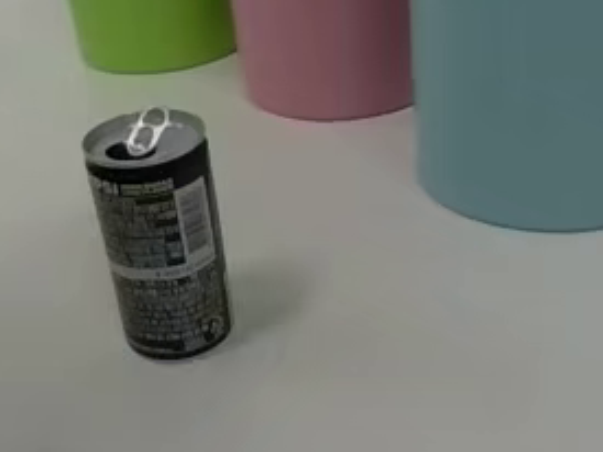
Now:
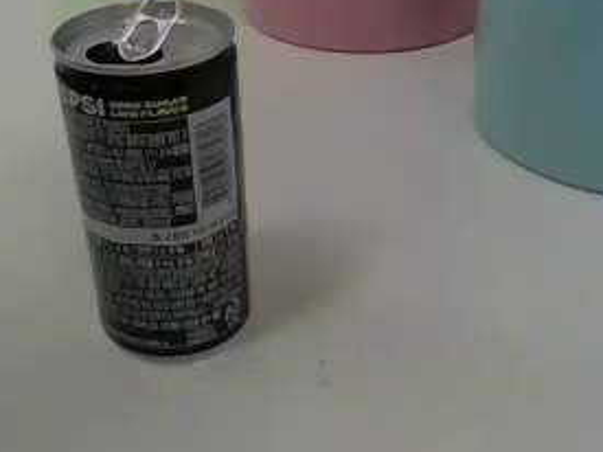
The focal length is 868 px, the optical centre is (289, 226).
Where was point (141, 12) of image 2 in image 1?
[142, 120]
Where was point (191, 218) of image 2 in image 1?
[181, 260]
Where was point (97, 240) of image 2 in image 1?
[118, 277]
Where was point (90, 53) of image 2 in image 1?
[108, 151]
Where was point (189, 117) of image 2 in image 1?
[175, 192]
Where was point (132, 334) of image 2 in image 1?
[145, 344]
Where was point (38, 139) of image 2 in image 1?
[77, 203]
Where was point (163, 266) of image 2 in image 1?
[164, 294]
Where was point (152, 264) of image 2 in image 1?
[156, 293]
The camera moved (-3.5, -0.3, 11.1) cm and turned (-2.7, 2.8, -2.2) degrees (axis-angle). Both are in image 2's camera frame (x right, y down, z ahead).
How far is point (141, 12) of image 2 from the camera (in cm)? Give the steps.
In image 1: (142, 120)
Lens distortion: small
Without the rotation = (142, 120) rotated by (2.7, -2.8, 2.2) degrees = (102, 71)
Disparity in y = 71 - 12 = 59 px
Pixels from centre = 71 - 226 = -155 px
Depth = (focal length * move down - pixels from centre * move ahead) / disparity = (868 * (-0.3) - (-155) * 11.1) / 59 = (-260.4 - (-1720.5)) / 59 = 1460.1 / 59 = 24.7 cm
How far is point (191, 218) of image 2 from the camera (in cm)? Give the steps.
In image 1: (181, 260)
Lens distortion: small
Without the rotation = (181, 260) rotated by (2.7, -2.8, 2.2) degrees = (137, 214)
Disparity in x = 137 - 191 = -54 px
Pixels from centre = 137 - 289 = -152 px
Depth = (focal length * move right - pixels from centre * move ahead) / disparity = (868 * (-3.5) - (-152) * 11.1) / (-54) = (-3038 - (-1687.2)) / (-54) = -1350.8 / (-54) = 25.0 cm
